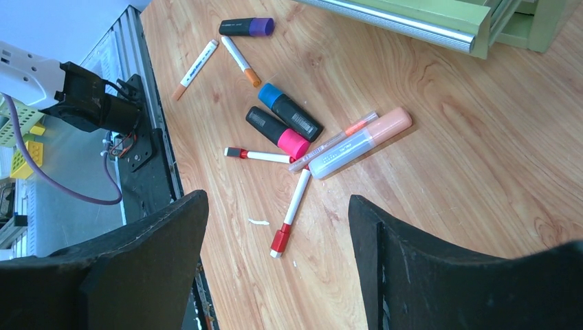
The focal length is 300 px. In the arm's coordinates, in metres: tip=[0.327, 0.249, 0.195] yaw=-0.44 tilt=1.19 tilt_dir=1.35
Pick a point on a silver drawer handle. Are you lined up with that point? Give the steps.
Silver drawer handle: at (454, 39)
Spot straight below the gripper: (369, 219)
Gap right in the picture ≈ 0.091 m
Gap up in the picture ≈ 0.096 m
Picture right, in the arm's axes = (cos(yaw), sin(yaw)) = (cos(-0.44), sin(-0.44)) = (0.905, -0.426)
Picture up, in the arm's axes = (-sin(yaw), cos(yaw)) = (0.426, 0.905)
Move = gap right * picture right + gap up * picture up = 0.091 * (0.905, -0.426) + 0.096 * (0.426, 0.905) = (0.123, 0.048) m
Goal = tip + move = (0.327, 0.249) + (0.123, 0.048) = (0.450, 0.297) m
Length of the move = sqrt(0.123^2 + 0.048^2) = 0.132 m
Lined up (within 0.02 m)? 0.132 >= 0.02, so no
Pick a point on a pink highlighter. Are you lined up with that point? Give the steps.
Pink highlighter: at (280, 134)
Spot straight below the gripper: (369, 219)
Gap right in the picture ≈ -0.098 m
Gap up in the picture ≈ 0.105 m
Picture right, in the arm's axes = (cos(yaw), sin(yaw)) = (cos(-0.44), sin(-0.44)) = (0.905, -0.426)
Picture up, in the arm's axes = (-sin(yaw), cos(yaw)) = (0.426, 0.905)
Move = gap right * picture right + gap up * picture up = -0.098 * (0.905, -0.426) + 0.105 * (0.426, 0.905) = (-0.044, 0.137) m
Goal = tip + move = (0.327, 0.249) + (-0.044, 0.137) = (0.283, 0.386) m
Length of the move = sqrt((-0.044)^2 + 0.137^2) = 0.144 m
Lined up (within 0.02 m)? 0.144 >= 0.02, so no
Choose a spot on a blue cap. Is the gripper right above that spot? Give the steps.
Blue cap: at (270, 93)
Spot straight below the gripper: (369, 219)
Gap right in the picture ≈ -0.112 m
Gap up in the picture ≈ 0.164 m
Picture right, in the arm's axes = (cos(yaw), sin(yaw)) = (cos(-0.44), sin(-0.44)) = (0.905, -0.426)
Picture up, in the arm's axes = (-sin(yaw), cos(yaw)) = (0.426, 0.905)
Move = gap right * picture right + gap up * picture up = -0.112 * (0.905, -0.426) + 0.164 * (0.426, 0.905) = (-0.031, 0.196) m
Goal = tip + move = (0.327, 0.249) + (-0.031, 0.196) = (0.296, 0.445) m
Length of the move = sqrt((-0.031)^2 + 0.196^2) = 0.198 m
Lined up (within 0.02 m)? 0.198 >= 0.02, so no
